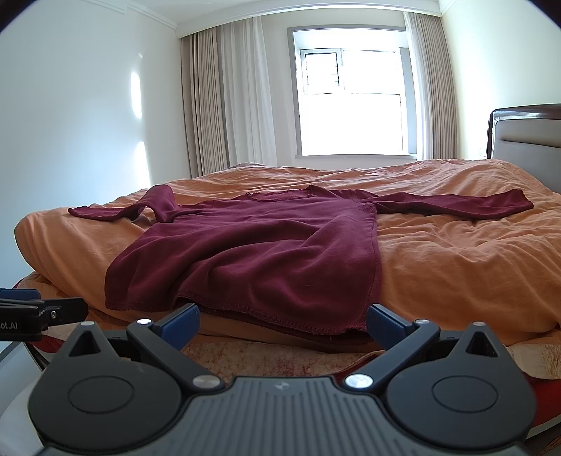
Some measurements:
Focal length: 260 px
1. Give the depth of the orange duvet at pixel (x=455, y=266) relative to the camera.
The distance between the lens and the orange duvet at pixel (x=455, y=266) is 0.27 metres.
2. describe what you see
A bright room with a big bed in orange bedding, a maroon cloth spread over it, pale curtains at the back, and black gripper parts along the bottom.
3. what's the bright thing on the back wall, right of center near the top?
It's a window with daylight coming through.
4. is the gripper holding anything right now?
nothing that I can see
